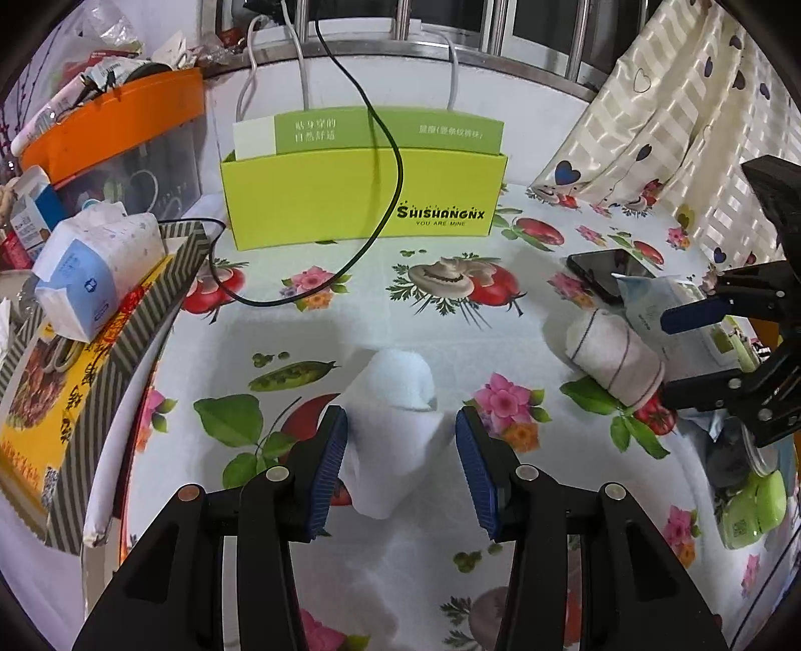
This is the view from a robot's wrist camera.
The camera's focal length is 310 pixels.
If the image were rotated 180 degrees, which side would the rolled towel at (611, 356) be on, left or right? left
Hit the rolled towel at (611, 356) from its right side, as seen in the image: would it move toward the picture's middle? yes
